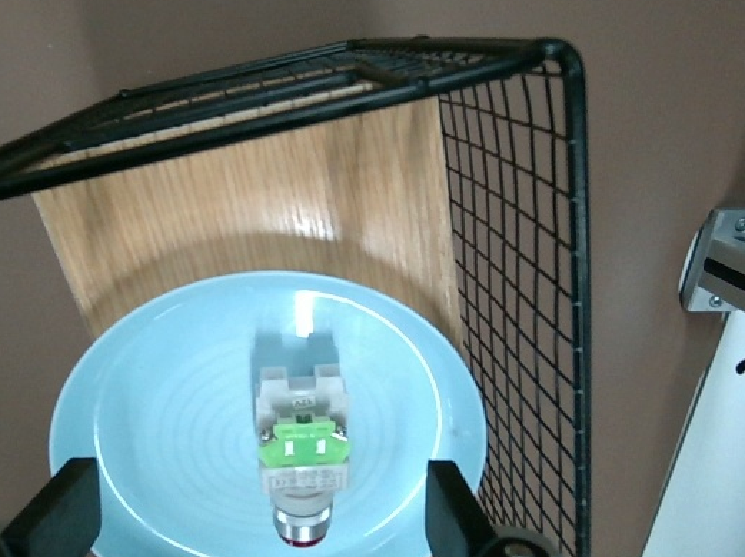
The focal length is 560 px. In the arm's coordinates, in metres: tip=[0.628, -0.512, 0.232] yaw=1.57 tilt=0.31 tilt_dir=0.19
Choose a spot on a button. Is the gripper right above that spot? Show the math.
Button: pixel (301, 442)
Going straight down, the gripper lands at: (261, 374)
Offset right in the picture: about 0.015 m
Offset up in the picture: about -0.021 m
Picture right, in the arm's axes = (cos(yaw), sin(yaw)) = (cos(1.57), sin(1.57)) = (0.001, 1.000)
Picture up, in the arm's axes = (-sin(yaw), cos(yaw)) = (-1.000, 0.001)
Move = offset right * picture right + offset up * picture up = 0.015 * (0.001, 1.000) + (-0.021) * (-1.000, 0.001) = (0.021, 0.015) m
New position = tip + move = (0.628, -0.512) + (0.021, 0.015) = (0.649, -0.497) m
Distance to move = sqrt(0.021^2 + 0.015^2) = 0.026 m
Lined up (within 0.02 m)? 0.026 >= 0.02, so no
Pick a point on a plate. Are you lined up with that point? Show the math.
Plate: pixel (152, 433)
Going straight down, the gripper lands at: (261, 374)
Offset right in the picture: about -0.050 m
Offset up in the picture: about -0.036 m
Picture right, in the arm's axes = (cos(yaw), sin(yaw)) = (cos(1.57), sin(1.57)) = (0.001, 1.000)
Picture up, in the arm's axes = (-sin(yaw), cos(yaw)) = (-1.000, 0.001)
Move = offset right * picture right + offset up * picture up = -0.050 * (0.001, 1.000) + (-0.036) * (-1.000, 0.001) = (0.036, -0.050) m
New position = tip + move = (0.628, -0.512) + (0.036, -0.050) = (0.664, -0.562) m
Distance to move = sqrt(0.036^2 + (-0.050)^2) = 0.062 m
Lined up (within 0.02 m)? 0.062 >= 0.02, so no
